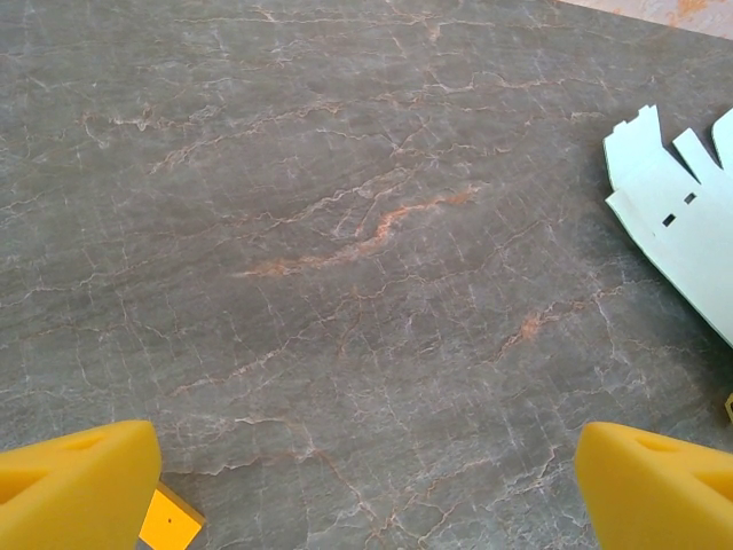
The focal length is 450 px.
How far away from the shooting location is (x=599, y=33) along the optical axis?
44.4 centimetres

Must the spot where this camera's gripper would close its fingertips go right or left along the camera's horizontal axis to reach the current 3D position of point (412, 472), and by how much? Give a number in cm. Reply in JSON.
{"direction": "right", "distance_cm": 2.6}

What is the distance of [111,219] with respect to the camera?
0.815 feet

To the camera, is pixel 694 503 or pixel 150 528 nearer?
pixel 694 503

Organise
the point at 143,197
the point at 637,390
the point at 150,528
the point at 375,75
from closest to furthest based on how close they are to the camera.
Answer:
the point at 150,528
the point at 143,197
the point at 637,390
the point at 375,75

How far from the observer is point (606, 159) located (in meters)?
0.371

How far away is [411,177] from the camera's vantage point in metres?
0.312

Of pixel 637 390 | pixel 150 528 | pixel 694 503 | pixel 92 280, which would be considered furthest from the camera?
pixel 637 390

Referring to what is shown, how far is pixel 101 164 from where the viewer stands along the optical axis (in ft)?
0.851

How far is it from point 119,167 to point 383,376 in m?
0.195

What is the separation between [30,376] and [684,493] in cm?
24.9

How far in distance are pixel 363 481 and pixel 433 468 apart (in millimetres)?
39

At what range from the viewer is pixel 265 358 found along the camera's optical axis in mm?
240

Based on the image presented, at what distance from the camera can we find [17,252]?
0.753 feet

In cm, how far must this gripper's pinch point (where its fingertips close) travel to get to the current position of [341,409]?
15.0

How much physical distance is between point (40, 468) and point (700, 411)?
360mm

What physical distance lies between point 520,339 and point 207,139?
0.235 meters

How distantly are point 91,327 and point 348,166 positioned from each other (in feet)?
0.588

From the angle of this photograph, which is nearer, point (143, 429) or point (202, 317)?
point (143, 429)

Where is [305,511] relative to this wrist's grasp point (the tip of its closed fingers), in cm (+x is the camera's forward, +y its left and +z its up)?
(12.2, 2.8, -7.9)

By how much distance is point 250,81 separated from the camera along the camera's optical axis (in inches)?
12.23

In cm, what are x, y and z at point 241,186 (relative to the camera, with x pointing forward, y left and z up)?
(27.7, 7.4, 5.5)

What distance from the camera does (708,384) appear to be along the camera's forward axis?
30.6 centimetres

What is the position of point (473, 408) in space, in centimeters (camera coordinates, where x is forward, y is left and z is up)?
(25.8, -6.5, -7.6)

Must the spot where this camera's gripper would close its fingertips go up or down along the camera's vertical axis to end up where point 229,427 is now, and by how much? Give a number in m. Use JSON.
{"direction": "down", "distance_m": 0.040}

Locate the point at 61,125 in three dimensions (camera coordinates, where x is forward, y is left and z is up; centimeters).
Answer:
(26.3, 17.7, 8.9)

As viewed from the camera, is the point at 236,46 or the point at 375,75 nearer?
the point at 236,46
